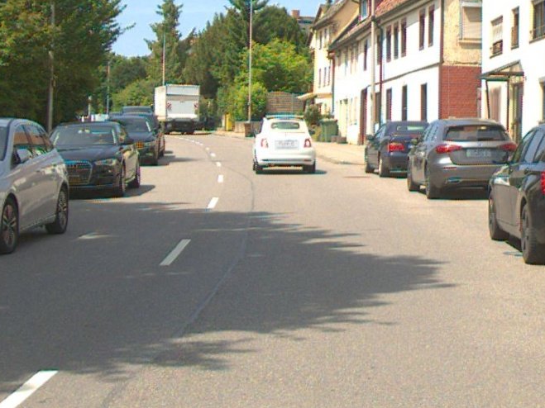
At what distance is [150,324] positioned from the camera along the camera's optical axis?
10.3 meters

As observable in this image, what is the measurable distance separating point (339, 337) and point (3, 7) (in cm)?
3142

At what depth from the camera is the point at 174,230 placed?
19.1 m

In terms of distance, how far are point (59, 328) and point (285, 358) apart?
7.24ft

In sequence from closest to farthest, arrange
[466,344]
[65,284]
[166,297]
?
[466,344], [166,297], [65,284]

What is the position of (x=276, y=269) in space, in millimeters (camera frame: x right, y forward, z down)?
(45, 13911, 648)

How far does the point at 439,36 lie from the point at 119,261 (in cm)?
2976

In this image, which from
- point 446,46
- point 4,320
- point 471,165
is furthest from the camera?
point 446,46

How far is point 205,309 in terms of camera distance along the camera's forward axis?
1116 centimetres

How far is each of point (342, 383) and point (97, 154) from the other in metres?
19.7

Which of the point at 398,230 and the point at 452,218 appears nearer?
the point at 398,230

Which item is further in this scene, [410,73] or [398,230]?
[410,73]

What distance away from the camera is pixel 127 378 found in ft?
27.0

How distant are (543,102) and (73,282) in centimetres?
2379

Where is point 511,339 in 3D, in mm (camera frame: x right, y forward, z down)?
(1646, 9159, 893)

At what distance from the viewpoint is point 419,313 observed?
1060 cm

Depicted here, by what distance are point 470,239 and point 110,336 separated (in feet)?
25.1

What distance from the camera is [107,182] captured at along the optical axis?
87.8ft

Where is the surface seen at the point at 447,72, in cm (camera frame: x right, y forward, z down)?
(574, 4330, -411)

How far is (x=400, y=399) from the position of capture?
7385 millimetres

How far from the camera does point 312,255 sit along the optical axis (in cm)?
1525

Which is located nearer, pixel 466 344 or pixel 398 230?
pixel 466 344

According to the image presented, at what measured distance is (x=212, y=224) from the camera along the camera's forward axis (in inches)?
777
